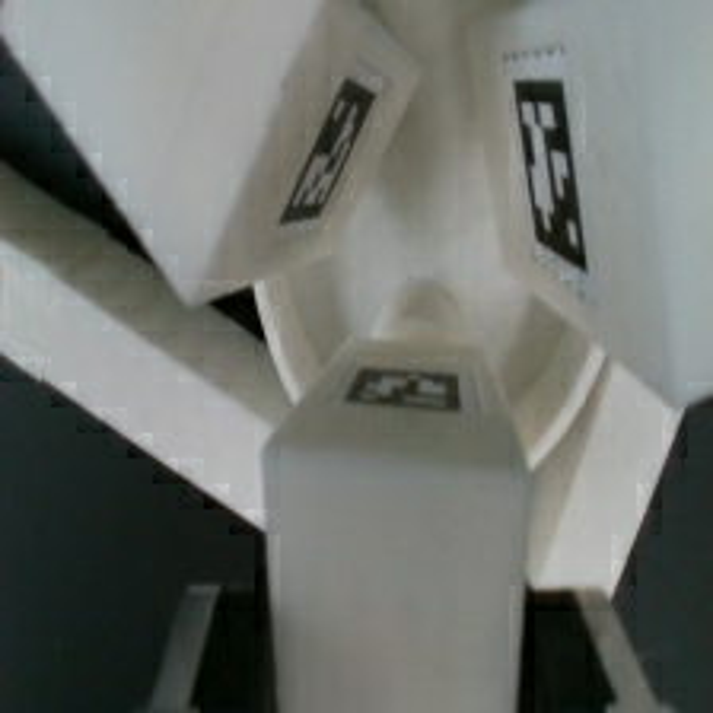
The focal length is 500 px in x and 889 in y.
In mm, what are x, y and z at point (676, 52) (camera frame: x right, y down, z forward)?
(40, -21, 64)

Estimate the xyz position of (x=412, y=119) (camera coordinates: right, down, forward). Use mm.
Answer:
(15, -39, 149)

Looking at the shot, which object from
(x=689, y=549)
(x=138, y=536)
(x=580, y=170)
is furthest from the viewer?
(x=138, y=536)

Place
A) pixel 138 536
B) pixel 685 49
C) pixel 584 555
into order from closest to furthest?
pixel 685 49, pixel 584 555, pixel 138 536

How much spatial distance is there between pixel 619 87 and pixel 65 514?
207mm

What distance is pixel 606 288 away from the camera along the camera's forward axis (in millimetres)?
86

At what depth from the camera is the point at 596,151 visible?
0.08m

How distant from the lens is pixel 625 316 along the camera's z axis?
0.08 metres

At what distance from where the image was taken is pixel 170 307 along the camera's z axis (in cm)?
16.0

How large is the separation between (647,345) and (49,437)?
0.20 metres

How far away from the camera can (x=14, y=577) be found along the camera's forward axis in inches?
8.20

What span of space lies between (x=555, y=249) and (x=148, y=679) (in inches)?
7.43

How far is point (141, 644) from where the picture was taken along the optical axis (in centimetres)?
20.7

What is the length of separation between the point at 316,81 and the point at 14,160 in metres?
0.15

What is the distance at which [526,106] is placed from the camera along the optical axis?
104 mm

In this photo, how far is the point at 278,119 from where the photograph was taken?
7.5 centimetres

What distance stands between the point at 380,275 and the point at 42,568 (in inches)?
6.18

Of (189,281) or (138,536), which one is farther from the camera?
(138,536)

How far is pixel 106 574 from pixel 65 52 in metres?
0.16

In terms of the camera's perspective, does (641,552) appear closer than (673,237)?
No

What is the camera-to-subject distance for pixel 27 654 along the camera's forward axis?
21.6 centimetres

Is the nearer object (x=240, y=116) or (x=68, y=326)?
(x=240, y=116)

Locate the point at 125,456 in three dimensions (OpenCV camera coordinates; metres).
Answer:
(-0.089, 0.023, 0.190)
